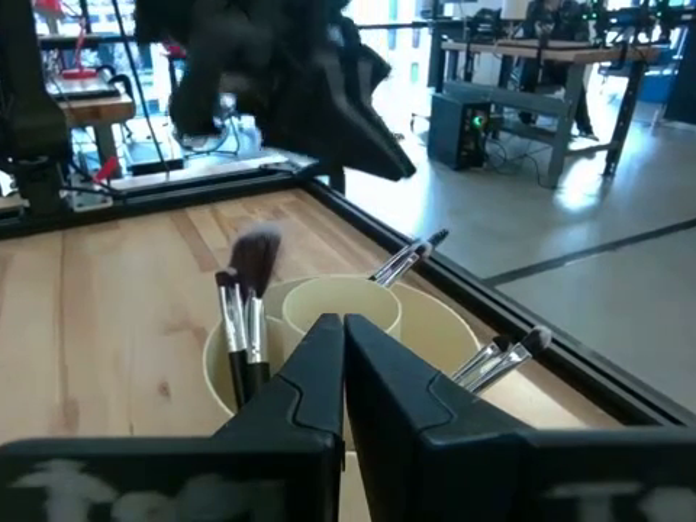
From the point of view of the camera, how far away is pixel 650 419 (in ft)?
1.065

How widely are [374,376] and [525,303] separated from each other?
2066 millimetres

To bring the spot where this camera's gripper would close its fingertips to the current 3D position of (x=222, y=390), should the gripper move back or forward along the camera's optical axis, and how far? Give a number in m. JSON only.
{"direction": "forward", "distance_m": 0.146}

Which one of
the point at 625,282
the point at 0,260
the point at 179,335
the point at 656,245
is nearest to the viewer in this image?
the point at 179,335

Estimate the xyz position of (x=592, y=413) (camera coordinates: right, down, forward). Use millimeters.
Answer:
(171, 108, 347)

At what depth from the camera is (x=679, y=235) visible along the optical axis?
261.3cm

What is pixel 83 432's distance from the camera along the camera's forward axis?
1.017 feet

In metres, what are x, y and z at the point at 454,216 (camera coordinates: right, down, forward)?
(0.606, -0.255, 2.788)

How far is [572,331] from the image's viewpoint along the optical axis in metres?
1.856

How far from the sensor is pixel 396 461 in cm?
7.0

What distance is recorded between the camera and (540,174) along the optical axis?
135.71 inches

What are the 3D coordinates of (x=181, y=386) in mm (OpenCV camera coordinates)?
(-128, 97, 353)

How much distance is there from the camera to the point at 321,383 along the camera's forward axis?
7.2cm

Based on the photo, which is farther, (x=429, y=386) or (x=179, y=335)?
(x=179, y=335)

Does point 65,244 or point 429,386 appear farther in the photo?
point 65,244

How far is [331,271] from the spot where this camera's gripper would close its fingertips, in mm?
404

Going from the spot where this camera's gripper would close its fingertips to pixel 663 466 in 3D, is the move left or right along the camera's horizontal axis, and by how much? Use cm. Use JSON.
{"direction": "right", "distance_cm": 2.3}

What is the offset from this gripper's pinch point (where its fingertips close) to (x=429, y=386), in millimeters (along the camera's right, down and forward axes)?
(12, 1, -38)

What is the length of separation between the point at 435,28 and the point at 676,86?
7.014 feet

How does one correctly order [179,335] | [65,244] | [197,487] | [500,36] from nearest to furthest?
[197,487] → [179,335] → [65,244] → [500,36]

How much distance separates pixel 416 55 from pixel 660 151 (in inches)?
86.85

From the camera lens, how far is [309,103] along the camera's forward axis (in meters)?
0.241

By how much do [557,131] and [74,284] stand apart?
10.723ft

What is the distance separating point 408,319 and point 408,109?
4.366 metres

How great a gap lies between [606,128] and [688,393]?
2.611 meters

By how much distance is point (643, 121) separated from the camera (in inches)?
180.69

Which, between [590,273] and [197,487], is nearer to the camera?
[197,487]
